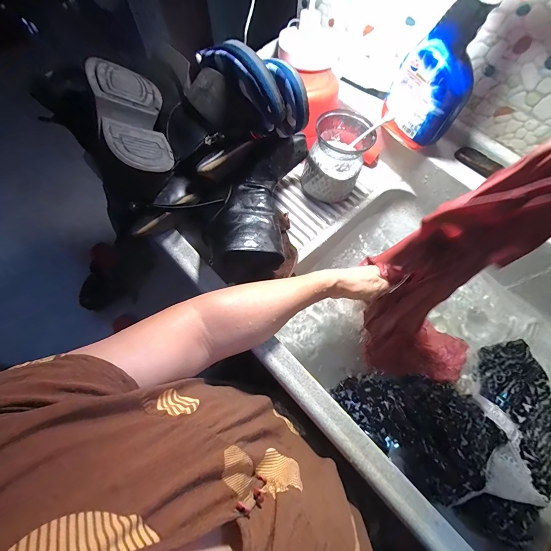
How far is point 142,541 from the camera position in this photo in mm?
151

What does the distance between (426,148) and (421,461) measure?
21.37 inches

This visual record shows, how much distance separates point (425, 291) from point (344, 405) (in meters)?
0.250

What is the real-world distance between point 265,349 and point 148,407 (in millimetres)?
174

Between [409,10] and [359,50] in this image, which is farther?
[359,50]

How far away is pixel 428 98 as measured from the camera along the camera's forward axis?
17.57 inches

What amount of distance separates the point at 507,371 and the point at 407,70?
563mm

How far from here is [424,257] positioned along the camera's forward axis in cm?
32.7

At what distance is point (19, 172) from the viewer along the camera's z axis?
2.635 ft

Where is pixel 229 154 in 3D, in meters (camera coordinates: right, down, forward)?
(-0.068, -0.180, 0.407)

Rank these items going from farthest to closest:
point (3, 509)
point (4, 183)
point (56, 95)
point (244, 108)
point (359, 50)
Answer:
point (4, 183) → point (359, 50) → point (56, 95) → point (244, 108) → point (3, 509)

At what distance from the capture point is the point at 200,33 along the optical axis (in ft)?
3.409

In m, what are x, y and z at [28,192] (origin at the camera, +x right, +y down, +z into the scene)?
(-0.843, -0.283, 0.938)

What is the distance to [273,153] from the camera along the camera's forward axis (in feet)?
1.510

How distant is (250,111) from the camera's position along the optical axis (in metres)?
0.384

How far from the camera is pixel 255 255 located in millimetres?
378

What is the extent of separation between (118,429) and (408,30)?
0.700 metres

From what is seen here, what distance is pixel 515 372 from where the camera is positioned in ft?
1.687

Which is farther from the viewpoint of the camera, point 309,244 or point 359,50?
point 359,50

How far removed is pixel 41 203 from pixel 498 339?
1.462 meters

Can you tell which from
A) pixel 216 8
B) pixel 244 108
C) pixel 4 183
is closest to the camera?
pixel 244 108

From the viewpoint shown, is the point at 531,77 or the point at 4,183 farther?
the point at 4,183

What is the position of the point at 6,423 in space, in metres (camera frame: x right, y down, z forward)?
(-0.155, 0.085, 0.158)
